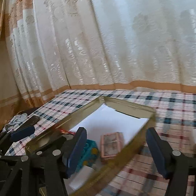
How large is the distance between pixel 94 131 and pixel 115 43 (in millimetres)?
325

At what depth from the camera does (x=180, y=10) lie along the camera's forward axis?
0.712ft

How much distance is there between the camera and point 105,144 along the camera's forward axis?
0.753 ft

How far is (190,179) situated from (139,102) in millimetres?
297

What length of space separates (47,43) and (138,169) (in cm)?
73.0

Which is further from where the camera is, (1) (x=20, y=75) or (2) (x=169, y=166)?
(1) (x=20, y=75)

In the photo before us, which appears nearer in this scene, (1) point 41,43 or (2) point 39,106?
(1) point 41,43

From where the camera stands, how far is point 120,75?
1.545ft

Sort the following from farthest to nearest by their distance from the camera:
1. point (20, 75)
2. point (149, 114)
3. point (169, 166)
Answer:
point (20, 75)
point (149, 114)
point (169, 166)

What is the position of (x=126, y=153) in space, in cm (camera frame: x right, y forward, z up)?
(4.7, 18.3, -9.6)

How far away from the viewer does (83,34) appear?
1.549 feet

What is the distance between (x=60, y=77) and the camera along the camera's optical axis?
2.309 ft

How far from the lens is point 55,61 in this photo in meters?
0.650

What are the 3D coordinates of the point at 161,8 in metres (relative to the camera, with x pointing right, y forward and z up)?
(0.187, 0.250, 0.287)

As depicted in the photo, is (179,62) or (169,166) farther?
(179,62)

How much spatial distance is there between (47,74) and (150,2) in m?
0.759

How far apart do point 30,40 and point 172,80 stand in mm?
904

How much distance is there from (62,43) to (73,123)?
1.464 ft

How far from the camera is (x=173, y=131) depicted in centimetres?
22.7

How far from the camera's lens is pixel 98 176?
5.77 inches

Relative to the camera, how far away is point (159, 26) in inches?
11.08

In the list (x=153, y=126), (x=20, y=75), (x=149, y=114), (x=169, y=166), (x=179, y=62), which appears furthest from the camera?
(x=20, y=75)

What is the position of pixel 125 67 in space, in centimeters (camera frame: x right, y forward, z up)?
(11.0, 45.3, 12.3)
